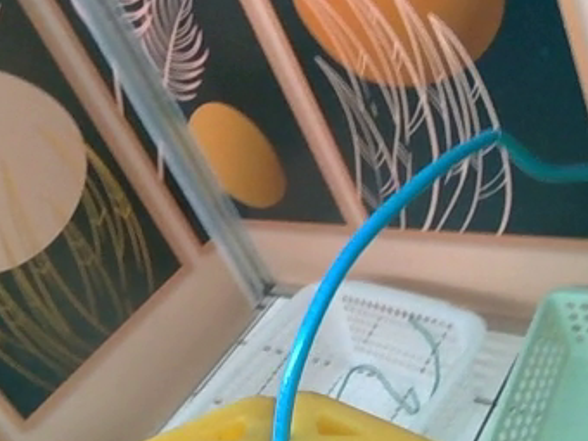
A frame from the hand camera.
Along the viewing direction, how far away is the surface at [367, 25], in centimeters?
68.6

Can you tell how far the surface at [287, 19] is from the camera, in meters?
0.741

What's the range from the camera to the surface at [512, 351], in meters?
0.774

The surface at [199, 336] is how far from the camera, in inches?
41.7

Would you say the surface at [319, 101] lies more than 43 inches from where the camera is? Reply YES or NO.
NO

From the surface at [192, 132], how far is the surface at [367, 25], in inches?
15.0

